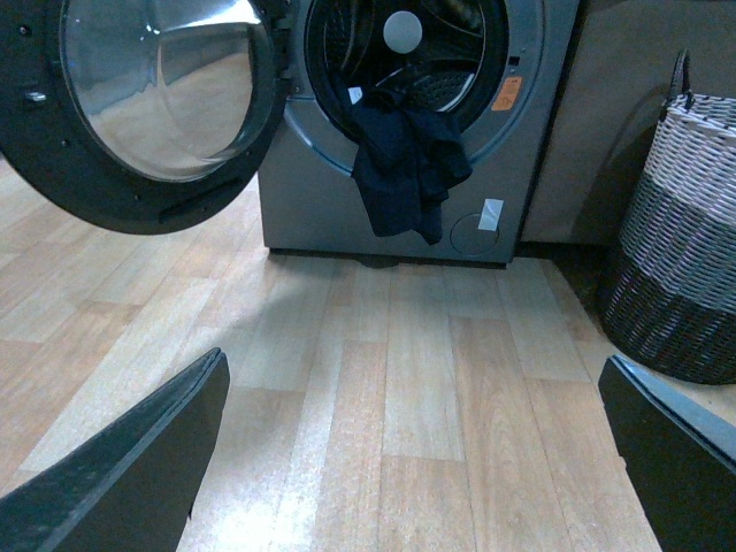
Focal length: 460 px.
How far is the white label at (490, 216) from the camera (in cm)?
113.6
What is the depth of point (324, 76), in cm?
92.1
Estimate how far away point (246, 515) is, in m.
0.61
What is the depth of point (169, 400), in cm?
8.1
